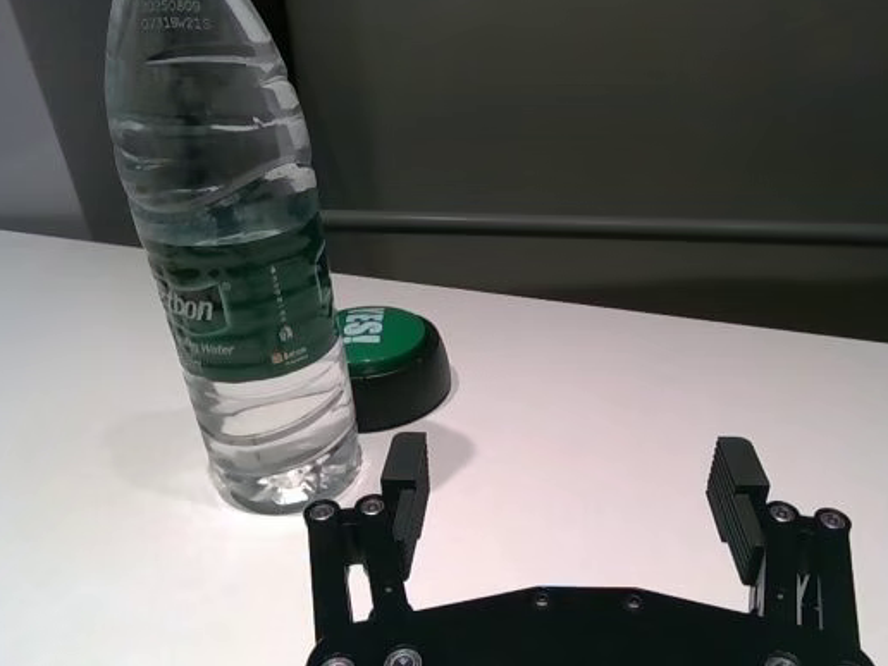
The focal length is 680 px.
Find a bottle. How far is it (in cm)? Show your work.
Position in the image: (205, 117)
Endpoints: (143, 243), (317, 208)
Size in pixels = √((317 - 143)² + (243 - 208)²) = 177 px
True size ≈ 5.8 cm
Depth = focal length × true size / size in pixels = 680 × 5.8 / 177 = 22.3 cm
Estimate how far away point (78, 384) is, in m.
0.382
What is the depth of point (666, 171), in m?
0.870
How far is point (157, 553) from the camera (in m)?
0.270
